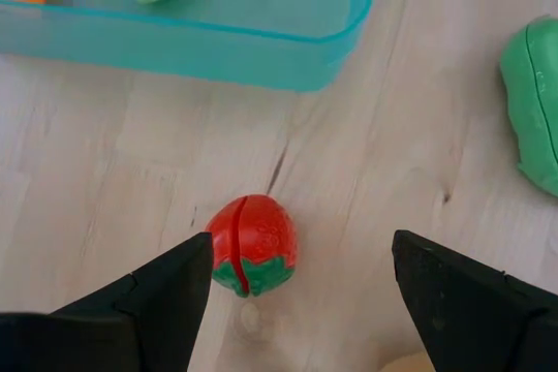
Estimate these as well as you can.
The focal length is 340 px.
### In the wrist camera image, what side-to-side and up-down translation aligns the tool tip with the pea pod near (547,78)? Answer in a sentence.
To point right at the pea pod near (547,78), I need to shift 113 millimetres right and 52 millimetres up.

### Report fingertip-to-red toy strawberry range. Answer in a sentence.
The red toy strawberry is located 30 millimetres from the end effector's fingertips.

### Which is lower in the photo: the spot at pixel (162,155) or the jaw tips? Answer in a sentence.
The jaw tips are lower in the photo.

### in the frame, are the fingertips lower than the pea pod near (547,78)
Yes.

